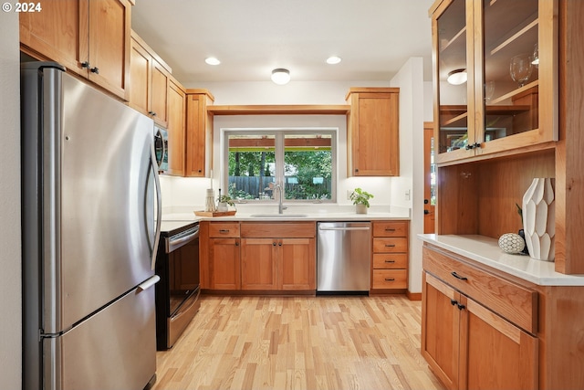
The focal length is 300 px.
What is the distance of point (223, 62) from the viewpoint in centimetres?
341

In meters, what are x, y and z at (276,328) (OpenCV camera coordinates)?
(-0.13, 1.15, 2.61)

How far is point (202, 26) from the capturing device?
266 centimetres

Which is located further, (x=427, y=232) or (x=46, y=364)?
(x=427, y=232)

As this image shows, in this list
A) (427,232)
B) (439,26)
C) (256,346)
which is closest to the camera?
(439,26)

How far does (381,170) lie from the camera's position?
3.63m

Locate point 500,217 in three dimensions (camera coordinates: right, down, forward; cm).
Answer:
(127, 14, 184)

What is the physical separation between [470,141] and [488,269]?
0.69 meters

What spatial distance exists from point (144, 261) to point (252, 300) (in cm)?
182

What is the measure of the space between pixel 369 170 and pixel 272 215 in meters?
1.32

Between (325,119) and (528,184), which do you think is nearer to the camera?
(528,184)

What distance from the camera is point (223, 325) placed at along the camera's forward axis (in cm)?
268

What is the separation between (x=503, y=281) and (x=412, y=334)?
149cm

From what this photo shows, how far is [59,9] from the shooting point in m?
1.40

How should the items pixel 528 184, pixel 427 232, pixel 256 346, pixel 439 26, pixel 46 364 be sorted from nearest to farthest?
pixel 46 364, pixel 528 184, pixel 439 26, pixel 256 346, pixel 427 232

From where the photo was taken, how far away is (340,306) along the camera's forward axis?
312 centimetres

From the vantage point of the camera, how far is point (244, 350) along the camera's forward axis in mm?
2256

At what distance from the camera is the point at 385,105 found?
3609 mm

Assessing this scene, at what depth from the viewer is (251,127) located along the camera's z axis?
402cm

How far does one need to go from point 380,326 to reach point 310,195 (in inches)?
76.4

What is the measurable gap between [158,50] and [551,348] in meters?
3.69

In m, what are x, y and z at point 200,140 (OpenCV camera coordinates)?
(-1.10, -0.66, 3.62)
